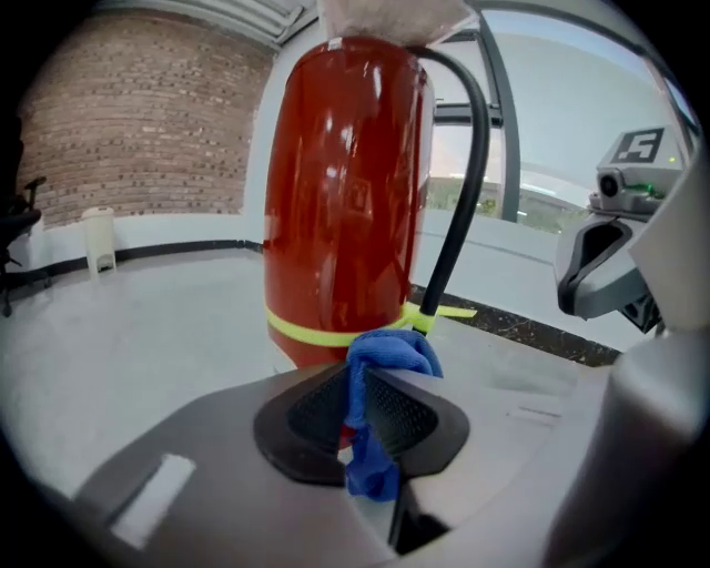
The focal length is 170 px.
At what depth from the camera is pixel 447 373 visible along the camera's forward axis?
0.33 meters

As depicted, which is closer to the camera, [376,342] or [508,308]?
[376,342]

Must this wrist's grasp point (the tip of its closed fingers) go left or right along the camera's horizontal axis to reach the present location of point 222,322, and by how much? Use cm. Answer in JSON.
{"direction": "left", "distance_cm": 36.6}

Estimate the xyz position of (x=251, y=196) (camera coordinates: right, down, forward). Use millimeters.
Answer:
(-966, -798, 1346)

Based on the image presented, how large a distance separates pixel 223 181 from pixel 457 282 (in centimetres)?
199.5

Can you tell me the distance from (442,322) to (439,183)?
763 mm

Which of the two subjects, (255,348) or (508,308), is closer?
(255,348)

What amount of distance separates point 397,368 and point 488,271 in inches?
22.87

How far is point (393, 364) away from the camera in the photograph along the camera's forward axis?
99 millimetres

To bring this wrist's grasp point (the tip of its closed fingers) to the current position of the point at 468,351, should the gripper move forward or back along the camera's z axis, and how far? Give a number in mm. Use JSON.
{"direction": "forward", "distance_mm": 292}

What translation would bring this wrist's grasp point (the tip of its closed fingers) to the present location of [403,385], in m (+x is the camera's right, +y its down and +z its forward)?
(0.018, 0.001, -0.033)

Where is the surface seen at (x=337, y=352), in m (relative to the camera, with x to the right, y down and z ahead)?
(-0.012, 0.054, 0.121)

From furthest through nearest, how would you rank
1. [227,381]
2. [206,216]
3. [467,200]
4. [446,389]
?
1. [206,216]
2. [227,381]
3. [467,200]
4. [446,389]

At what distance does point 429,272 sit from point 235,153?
1.99m

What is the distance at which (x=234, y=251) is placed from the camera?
1.33 m

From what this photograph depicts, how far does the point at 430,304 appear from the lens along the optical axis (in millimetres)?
126

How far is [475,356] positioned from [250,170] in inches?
82.96

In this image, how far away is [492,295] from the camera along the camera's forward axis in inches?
18.95

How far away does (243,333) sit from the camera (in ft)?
1.19

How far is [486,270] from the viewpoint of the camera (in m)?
0.48

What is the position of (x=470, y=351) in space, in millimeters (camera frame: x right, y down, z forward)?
(334, 200, 401)

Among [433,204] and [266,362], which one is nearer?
[266,362]

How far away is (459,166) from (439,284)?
3.325 ft

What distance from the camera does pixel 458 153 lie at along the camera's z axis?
0.71 m

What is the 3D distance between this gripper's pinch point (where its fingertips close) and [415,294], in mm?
577

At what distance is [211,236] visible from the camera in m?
1.27

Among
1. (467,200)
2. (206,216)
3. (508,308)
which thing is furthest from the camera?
(206,216)
